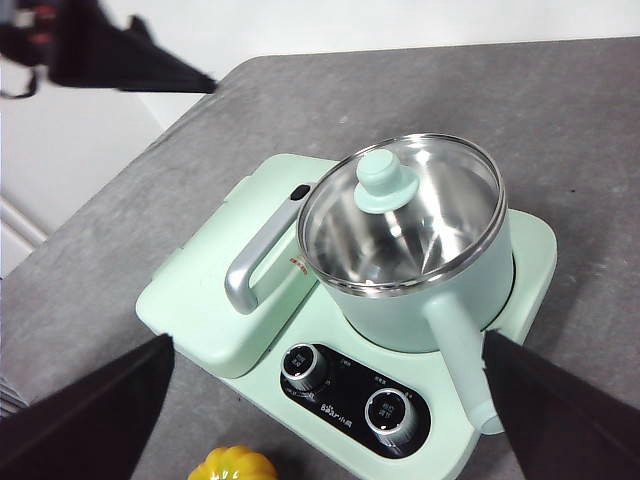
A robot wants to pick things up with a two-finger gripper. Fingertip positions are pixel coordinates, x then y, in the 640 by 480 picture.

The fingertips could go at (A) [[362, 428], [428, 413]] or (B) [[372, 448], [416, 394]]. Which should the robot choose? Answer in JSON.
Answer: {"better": "A", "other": "blocked"}

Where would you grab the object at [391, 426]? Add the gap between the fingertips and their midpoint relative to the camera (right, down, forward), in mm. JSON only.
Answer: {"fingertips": [[363, 410], [425, 426]], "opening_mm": 47, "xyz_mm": [47, 128, 323]}

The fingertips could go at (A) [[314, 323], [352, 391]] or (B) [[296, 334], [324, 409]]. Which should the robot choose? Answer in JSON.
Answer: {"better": "B", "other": "slips"}

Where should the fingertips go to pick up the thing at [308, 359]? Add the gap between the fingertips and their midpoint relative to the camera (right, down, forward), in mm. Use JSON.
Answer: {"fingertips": [[277, 350], [339, 391]], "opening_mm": 75, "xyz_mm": [-18, 109, 375]}

